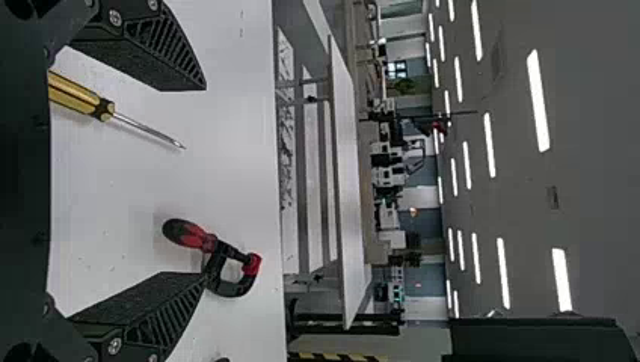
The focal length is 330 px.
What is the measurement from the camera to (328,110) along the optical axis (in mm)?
4694

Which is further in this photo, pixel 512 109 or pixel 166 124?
pixel 512 109

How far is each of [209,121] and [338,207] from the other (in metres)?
0.898

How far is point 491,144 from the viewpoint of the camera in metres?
6.275

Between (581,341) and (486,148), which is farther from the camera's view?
(486,148)

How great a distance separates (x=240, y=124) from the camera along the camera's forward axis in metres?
0.522

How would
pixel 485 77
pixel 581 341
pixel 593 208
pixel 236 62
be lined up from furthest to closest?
pixel 485 77
pixel 593 208
pixel 581 341
pixel 236 62

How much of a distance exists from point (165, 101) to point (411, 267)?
42.668 feet

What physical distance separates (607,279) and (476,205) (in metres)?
5.167

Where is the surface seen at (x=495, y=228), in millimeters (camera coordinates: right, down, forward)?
(3339, 959, 6380)

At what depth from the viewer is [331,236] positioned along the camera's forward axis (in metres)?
4.367

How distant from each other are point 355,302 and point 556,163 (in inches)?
136.99

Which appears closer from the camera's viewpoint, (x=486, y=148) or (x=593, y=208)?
(x=593, y=208)

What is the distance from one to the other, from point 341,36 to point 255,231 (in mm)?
6677

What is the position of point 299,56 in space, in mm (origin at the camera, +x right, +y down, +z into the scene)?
(-275, -1331, 3534)

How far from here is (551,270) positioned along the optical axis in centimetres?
400.7

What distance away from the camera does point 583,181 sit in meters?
3.188

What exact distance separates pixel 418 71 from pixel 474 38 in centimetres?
529.9

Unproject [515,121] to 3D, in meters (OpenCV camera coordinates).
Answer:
(2.900, -0.888, 4.962)

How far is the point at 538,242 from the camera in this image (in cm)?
437.2

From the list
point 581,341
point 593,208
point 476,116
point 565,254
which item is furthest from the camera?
point 476,116

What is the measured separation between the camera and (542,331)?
149.4cm

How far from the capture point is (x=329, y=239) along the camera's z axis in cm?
428.7
